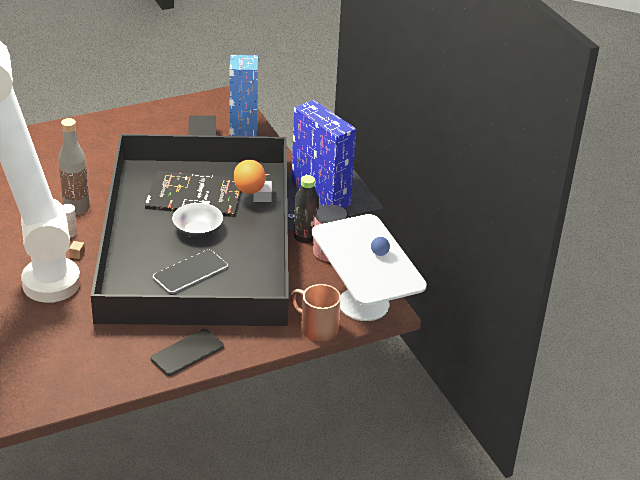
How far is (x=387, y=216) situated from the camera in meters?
3.385

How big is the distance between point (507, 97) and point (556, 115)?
0.600 ft

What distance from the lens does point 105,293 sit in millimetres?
2636

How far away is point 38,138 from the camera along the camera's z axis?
3.095 m

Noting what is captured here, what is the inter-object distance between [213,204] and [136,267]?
0.273 meters

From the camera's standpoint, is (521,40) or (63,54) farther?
(63,54)

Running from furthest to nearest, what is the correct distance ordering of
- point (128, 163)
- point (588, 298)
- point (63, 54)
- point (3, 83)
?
point (63, 54) > point (588, 298) > point (128, 163) > point (3, 83)

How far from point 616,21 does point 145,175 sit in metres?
2.723

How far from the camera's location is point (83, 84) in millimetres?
4486

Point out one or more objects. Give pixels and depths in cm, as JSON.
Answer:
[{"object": "ball", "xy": [380, 246], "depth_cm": 254.2}]

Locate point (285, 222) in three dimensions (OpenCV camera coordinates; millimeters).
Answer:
(-76, -38, 2740)

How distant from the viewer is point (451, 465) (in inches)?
122.77

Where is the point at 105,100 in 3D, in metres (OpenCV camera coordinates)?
(-0.758, -0.493, 4.407)

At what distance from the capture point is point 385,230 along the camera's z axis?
2638mm

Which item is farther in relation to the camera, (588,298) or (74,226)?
(588,298)

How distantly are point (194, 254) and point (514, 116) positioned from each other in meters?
0.759

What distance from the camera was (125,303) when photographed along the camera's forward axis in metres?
2.532

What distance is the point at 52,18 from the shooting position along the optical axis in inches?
191.60
